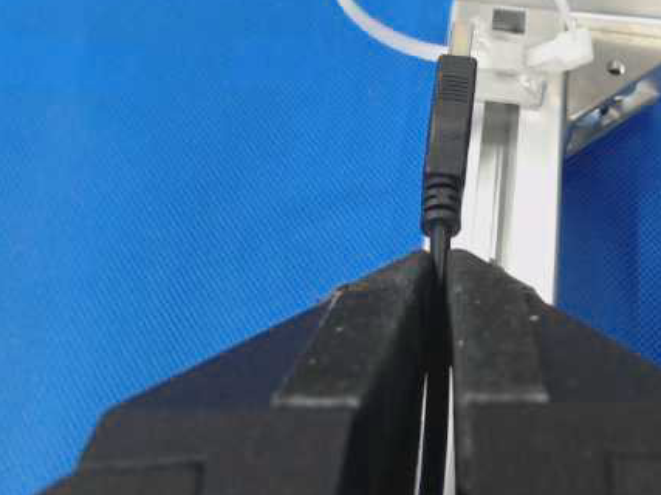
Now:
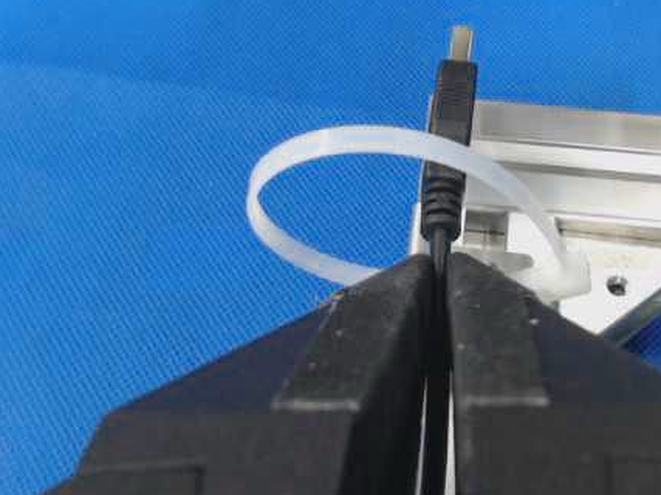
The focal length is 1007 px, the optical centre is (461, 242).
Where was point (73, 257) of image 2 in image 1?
[169, 60]
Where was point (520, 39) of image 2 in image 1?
out of view
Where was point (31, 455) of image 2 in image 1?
[144, 204]
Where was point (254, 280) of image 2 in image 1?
[318, 79]
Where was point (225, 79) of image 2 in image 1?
out of view
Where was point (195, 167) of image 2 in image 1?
out of view
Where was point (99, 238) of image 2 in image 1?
[190, 47]
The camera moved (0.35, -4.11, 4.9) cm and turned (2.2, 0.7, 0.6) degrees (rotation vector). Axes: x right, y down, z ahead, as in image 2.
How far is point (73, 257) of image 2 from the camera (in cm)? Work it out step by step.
In image 1: (169, 60)
Lens distortion: small
With the camera's turn undone = (169, 60) rotated by (-2.2, -0.7, -0.6) degrees = (156, 102)
Parallax in y = 102 − 257 = -155 px
Pixels from centre = 102 − 242 = -140 px
Depth = (focal length × move down − pixels from centre × move ahead) / parallax = (1007 × (-4.11) − (-140) × 4.9) / (-155) = (-4138.77 − (-686)) / (-155) = -3452.77 / (-155) = 22.3 cm
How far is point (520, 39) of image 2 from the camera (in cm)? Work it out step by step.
In image 1: out of view, so can't triangulate
Depth by eye ≈ 25.9 cm
